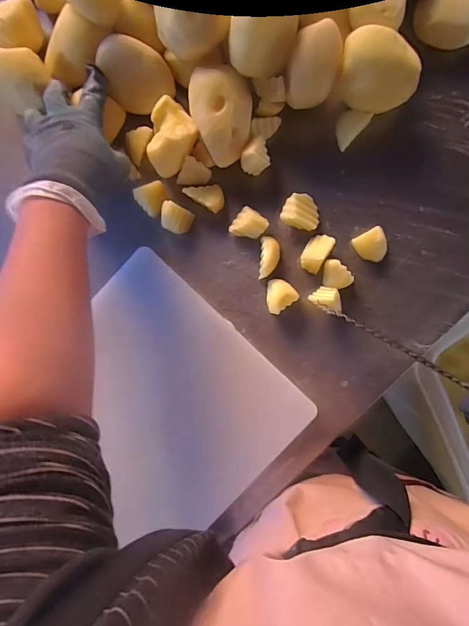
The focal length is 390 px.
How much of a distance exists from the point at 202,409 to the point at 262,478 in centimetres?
9.6

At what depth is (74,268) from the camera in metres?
0.293

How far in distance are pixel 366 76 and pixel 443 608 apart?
1.308 ft

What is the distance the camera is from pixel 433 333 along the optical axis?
0.413 m

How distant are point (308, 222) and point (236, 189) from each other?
0.291 ft

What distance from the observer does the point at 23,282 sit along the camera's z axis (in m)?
0.263

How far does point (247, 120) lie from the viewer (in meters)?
0.395

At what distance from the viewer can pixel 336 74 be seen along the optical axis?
0.375 m

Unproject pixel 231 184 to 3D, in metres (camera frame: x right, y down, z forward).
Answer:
(-0.004, -0.140, 0.427)

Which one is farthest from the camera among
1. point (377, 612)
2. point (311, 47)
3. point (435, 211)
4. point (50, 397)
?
point (435, 211)

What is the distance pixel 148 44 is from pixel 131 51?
23mm

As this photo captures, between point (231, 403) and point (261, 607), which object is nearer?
point (261, 607)

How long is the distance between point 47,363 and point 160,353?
0.507 ft

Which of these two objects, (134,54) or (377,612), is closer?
(377,612)

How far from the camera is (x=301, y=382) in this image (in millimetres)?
413

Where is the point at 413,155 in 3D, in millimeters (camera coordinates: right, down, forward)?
(185, -163, 405)

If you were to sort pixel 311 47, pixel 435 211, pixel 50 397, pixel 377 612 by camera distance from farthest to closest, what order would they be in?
1. pixel 435 211
2. pixel 311 47
3. pixel 50 397
4. pixel 377 612

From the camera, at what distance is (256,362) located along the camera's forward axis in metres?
0.407

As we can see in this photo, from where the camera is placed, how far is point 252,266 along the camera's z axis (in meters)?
0.418

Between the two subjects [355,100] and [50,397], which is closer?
[50,397]

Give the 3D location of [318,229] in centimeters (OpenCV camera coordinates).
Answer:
(8.8, -8.8, 41.5)

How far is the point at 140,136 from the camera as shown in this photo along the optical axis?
0.406 m

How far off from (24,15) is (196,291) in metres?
0.330
